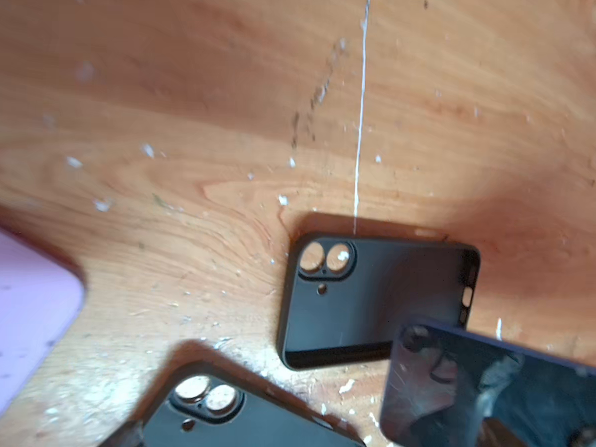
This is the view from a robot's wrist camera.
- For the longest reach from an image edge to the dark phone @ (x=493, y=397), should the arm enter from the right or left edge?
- left
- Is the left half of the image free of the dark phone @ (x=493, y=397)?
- yes
